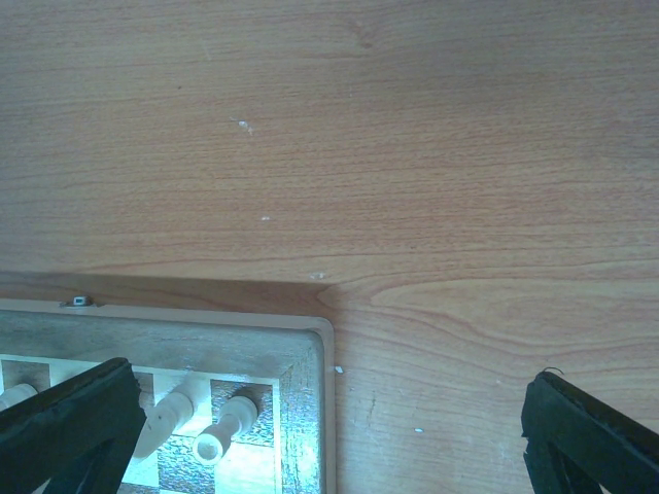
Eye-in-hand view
Question: Which direction and how far sideways to align the fingertips with the lightly sheened wood-grain board at (426, 175)? Answer in cm. Round it.
Answer: 4 cm to the right

Question: Tell me how much farther the gripper must advance to line up with the lightly sheened wood-grain board at (426, 175). Answer in cm. Round it.
Answer: approximately 11 cm

